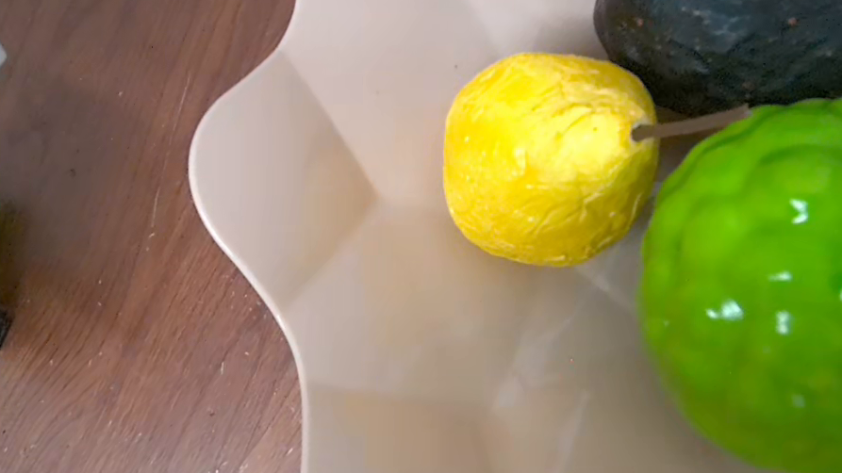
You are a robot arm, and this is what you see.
Prompt: If the image were mirrored left to right before planning, on which side, left or right, would the yellow lemon appear?
Response: left

Prompt: Reading the photo left to right like a line of English text, do you come to the yellow lemon before or after the photo's centre?
Response: after

